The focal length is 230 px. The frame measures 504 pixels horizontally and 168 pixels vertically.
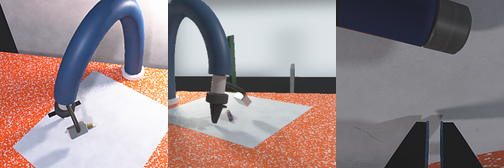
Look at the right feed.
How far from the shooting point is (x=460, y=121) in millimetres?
113

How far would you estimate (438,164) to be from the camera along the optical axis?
0.166 m

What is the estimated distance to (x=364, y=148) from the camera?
13.7 cm

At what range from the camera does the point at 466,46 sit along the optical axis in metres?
0.073

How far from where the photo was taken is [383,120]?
111 mm

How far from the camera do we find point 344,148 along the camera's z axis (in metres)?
0.136

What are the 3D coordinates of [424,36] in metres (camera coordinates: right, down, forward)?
(0.001, -0.011, 0.053)

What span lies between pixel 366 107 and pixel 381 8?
0.199ft

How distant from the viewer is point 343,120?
0.110 m

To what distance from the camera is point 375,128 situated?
0.385 ft

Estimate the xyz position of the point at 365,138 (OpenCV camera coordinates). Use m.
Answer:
(-0.030, 0.029, 0.126)

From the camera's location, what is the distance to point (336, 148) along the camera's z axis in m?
0.136

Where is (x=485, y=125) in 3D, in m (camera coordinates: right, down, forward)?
(0.034, 0.022, 0.117)
